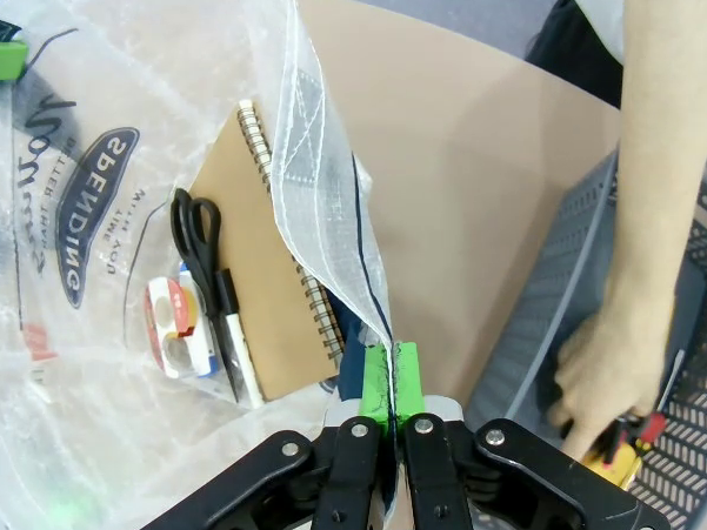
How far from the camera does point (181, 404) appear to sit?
358 millimetres

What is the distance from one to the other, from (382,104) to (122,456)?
0.443 m

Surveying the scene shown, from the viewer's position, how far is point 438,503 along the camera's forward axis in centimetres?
7.6

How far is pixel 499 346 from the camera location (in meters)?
0.347

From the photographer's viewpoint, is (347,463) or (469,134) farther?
(469,134)

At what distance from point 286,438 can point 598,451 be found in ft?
1.196

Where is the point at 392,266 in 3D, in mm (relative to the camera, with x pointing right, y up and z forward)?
(35, -1, 380)

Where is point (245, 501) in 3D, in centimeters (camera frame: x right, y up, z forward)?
(-2.4, -5.1, 8.1)

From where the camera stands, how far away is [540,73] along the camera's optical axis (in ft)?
1.335

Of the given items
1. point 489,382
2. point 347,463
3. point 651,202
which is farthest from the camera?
point 489,382

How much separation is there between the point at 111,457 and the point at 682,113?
0.561 meters

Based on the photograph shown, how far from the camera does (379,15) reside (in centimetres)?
43.1

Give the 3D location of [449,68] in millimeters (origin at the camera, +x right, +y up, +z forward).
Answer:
(102, 210, 415)

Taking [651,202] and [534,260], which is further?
[534,260]

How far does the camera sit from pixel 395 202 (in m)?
0.391

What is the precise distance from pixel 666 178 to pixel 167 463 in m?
0.470

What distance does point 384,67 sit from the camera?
420mm

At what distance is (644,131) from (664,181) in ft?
0.117

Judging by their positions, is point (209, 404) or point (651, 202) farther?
point (209, 404)

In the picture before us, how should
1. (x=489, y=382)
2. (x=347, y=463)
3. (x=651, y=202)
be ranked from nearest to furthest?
(x=347, y=463), (x=651, y=202), (x=489, y=382)

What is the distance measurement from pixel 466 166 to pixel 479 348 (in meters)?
0.172

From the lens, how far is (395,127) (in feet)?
1.333

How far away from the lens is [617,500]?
6.9cm
